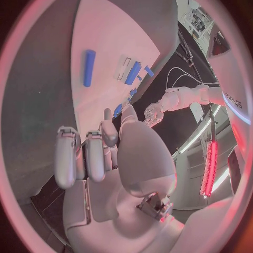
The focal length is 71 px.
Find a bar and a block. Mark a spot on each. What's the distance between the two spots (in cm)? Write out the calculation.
Bar: at (89, 68), depth ~ 8.4 cm
Block: at (132, 72), depth ~ 17.3 cm
Offset across the image ~ 8.8 cm
Depth offset = 17.3 - 8.4 = 8.9 cm
Distance = sqrt(offset across the image**2 + depth offset**2) = sqrt(8.8**2 + 8.9**2) = 12.5 cm
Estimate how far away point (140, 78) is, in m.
0.252
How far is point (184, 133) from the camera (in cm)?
88.4
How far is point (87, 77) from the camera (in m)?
0.093
